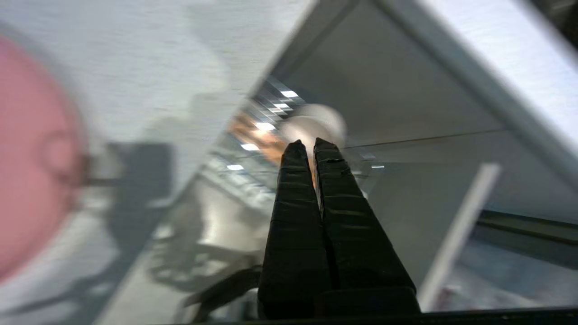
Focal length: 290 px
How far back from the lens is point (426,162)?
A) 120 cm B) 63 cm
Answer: B
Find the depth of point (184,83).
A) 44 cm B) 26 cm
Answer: B
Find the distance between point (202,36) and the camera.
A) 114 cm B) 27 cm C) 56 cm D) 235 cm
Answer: B
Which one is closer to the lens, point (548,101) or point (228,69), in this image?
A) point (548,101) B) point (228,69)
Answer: B
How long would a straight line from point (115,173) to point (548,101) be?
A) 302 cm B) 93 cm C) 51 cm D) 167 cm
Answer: C
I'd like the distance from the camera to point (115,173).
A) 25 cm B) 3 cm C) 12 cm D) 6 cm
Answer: A
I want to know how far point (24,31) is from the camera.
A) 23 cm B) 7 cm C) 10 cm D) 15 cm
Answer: A
